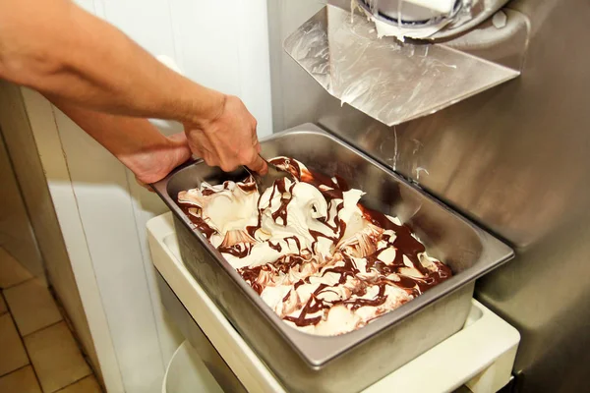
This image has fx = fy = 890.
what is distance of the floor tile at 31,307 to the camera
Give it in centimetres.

152.6 cm

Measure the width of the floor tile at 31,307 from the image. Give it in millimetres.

90 mm

